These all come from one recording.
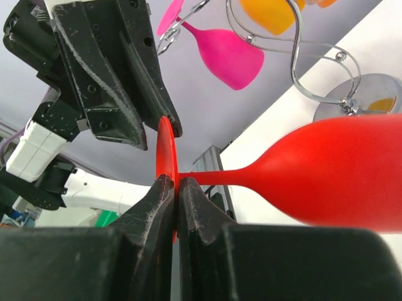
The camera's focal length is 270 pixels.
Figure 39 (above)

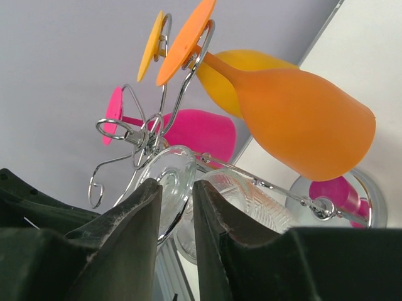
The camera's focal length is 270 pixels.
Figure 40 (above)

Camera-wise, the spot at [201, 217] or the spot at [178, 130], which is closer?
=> the spot at [201, 217]
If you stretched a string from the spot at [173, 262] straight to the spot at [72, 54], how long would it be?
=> about 533 mm
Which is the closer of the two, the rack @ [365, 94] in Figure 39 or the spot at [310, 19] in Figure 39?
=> the rack @ [365, 94] in Figure 39
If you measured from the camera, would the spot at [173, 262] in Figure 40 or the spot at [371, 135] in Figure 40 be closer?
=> the spot at [371, 135] in Figure 40
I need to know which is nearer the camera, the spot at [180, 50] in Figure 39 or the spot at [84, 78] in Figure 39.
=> the spot at [84, 78] in Figure 39
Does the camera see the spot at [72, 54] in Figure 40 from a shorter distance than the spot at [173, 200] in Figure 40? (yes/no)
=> no
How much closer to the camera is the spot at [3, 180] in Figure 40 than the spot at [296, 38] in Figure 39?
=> 142 mm
